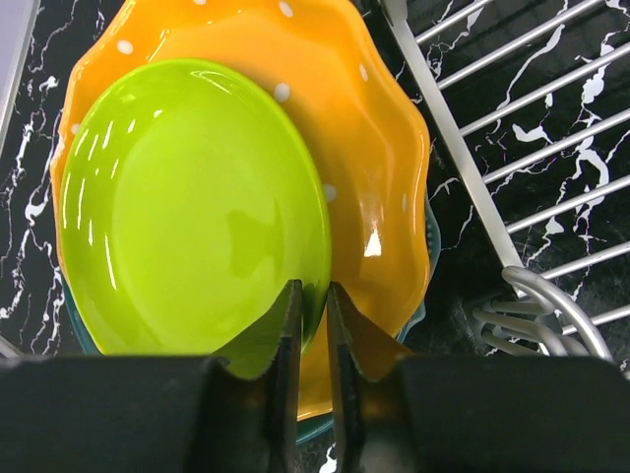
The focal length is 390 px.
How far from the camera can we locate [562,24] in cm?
19.3

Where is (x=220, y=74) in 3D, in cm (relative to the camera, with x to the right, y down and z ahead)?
(-3.9, -6.6, 15.2)

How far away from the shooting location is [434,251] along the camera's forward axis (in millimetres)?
190

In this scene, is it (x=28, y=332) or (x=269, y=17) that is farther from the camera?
(x=28, y=332)

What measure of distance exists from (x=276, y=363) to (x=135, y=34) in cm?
17.2

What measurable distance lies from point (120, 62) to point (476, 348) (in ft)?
0.761

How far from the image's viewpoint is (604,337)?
0.189m

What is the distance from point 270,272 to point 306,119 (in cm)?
6.7

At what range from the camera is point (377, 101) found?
0.132m

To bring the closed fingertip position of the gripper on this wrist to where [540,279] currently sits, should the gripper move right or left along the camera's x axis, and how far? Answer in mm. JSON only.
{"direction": "right", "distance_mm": 57}

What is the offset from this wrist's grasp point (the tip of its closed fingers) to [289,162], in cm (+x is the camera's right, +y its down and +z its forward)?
(-1.0, -5.0, 0.1)

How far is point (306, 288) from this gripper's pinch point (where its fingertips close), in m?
0.004

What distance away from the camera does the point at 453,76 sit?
0.692ft

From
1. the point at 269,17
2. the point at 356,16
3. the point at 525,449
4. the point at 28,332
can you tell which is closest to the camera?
the point at 525,449

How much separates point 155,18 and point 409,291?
0.159 metres

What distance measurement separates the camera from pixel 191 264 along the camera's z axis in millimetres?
191

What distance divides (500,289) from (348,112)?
0.129m

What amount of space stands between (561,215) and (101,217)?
241 mm

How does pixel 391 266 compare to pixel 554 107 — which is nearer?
pixel 391 266

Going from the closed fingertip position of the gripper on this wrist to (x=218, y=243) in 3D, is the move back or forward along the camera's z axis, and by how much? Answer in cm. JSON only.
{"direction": "forward", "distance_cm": 3.4}

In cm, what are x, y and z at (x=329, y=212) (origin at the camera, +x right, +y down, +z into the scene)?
(0.4, -1.1, 14.9)

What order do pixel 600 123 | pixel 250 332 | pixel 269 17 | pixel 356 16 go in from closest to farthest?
pixel 250 332
pixel 356 16
pixel 269 17
pixel 600 123

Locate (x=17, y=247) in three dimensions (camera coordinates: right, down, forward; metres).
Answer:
(-0.269, 0.006, 0.340)

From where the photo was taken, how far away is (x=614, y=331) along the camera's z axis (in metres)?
0.187

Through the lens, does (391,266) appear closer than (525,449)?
No

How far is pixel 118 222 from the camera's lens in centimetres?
20.7

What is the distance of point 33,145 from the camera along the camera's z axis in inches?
13.01
